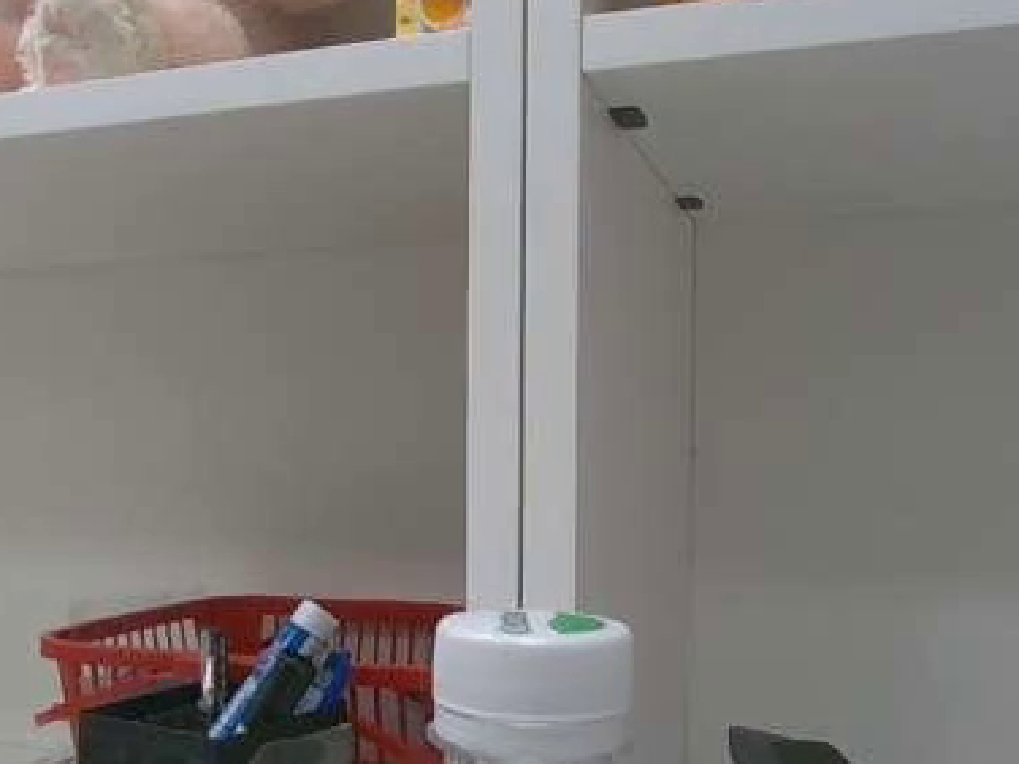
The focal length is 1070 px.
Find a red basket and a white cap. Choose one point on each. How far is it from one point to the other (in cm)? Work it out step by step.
Red basket: pixel (115, 656), depth ≈ 47.4 cm
White cap: pixel (532, 684), depth ≈ 16.0 cm
Offset across the image ≈ 17.8 cm
Depth offset = 47.4 - 16.0 = 31.4 cm
Distance = √(offset across the image² + depth offset²) = √(17.8² + 31.4²) = 36.1 cm
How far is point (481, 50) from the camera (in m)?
0.35
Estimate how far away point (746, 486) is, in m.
0.57
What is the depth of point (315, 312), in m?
0.64
